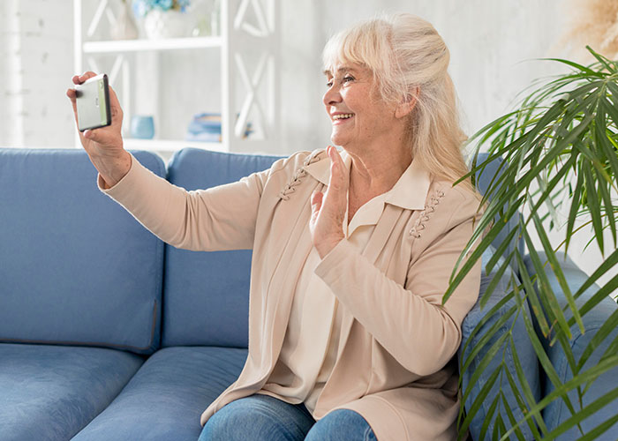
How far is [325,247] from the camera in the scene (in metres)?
1.21

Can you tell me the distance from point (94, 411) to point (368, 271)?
31.3 inches

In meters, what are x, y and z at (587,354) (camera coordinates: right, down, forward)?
(0.34, 0.16, 0.81)

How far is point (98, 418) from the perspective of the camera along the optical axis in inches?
58.0

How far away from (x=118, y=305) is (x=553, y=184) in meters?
1.35

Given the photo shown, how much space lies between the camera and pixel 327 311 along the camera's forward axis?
1.36 m

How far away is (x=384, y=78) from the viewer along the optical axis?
1.41 m

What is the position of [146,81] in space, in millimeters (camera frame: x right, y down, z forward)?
(-837, -718, 3447)

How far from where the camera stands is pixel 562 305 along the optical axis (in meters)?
1.37

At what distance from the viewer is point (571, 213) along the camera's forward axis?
807 millimetres

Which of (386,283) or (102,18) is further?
(102,18)

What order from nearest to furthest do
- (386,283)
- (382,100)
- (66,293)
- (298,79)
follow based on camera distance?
(386,283) < (382,100) < (66,293) < (298,79)

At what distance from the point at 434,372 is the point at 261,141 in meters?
1.91

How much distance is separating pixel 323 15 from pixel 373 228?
188 centimetres

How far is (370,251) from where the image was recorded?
135cm

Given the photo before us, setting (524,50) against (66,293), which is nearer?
(66,293)

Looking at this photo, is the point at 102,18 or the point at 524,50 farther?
the point at 102,18

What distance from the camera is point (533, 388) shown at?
4.05 ft

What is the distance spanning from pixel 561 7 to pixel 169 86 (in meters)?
1.91

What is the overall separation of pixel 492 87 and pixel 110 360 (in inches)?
69.9

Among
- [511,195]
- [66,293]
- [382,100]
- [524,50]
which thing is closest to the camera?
[511,195]

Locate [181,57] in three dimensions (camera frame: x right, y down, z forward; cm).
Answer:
(-64, -82, 336)

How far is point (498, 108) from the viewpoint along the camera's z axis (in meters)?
2.64
